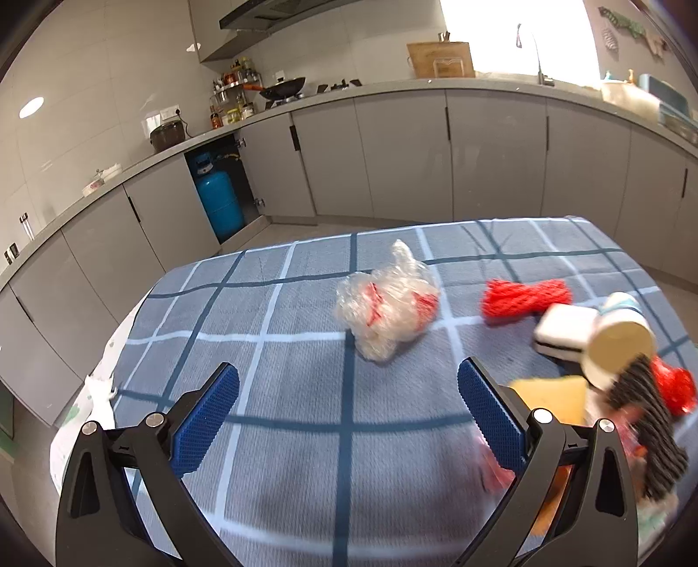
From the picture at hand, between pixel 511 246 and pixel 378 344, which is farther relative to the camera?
pixel 511 246

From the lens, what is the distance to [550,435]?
0.168 ft

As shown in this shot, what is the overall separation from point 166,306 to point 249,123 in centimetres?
144.6

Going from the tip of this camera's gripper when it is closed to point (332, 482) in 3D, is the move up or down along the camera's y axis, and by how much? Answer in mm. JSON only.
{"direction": "down", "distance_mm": 115}

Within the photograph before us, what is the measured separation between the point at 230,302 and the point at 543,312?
40.8 centimetres

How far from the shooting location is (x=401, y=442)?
183 mm

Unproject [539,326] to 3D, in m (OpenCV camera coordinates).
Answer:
(0.186, 0.039, 0.209)

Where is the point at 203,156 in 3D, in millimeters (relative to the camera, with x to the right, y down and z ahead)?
(-937, -850, 1440)

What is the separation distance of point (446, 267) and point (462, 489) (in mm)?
261

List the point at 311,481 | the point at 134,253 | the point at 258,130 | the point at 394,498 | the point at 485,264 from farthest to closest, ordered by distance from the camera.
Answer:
1. the point at 258,130
2. the point at 134,253
3. the point at 485,264
4. the point at 311,481
5. the point at 394,498

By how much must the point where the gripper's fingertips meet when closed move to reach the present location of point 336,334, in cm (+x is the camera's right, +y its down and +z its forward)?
(-1.0, 1.7, 15.7)

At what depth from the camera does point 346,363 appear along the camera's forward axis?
10.09 inches

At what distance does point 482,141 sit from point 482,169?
0.415 feet

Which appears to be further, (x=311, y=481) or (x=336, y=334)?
(x=336, y=334)

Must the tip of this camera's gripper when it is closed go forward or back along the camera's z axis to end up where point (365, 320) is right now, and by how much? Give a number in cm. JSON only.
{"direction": "forward", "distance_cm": 10.1}

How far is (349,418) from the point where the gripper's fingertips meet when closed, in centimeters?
11.0

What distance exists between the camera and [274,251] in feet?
1.503

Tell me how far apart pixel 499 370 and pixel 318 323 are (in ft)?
0.655

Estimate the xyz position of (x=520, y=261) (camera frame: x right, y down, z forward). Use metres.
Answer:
(0.241, -0.035, 0.315)

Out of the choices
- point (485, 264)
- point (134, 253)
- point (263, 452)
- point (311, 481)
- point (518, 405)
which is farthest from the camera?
point (134, 253)

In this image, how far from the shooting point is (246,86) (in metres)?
1.180

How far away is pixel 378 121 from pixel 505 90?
59.9 centimetres

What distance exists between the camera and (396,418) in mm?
201

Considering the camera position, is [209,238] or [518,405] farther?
[209,238]

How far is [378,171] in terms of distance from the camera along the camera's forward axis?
1244 millimetres

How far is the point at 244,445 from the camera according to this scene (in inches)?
7.84

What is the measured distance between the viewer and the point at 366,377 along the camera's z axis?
239mm
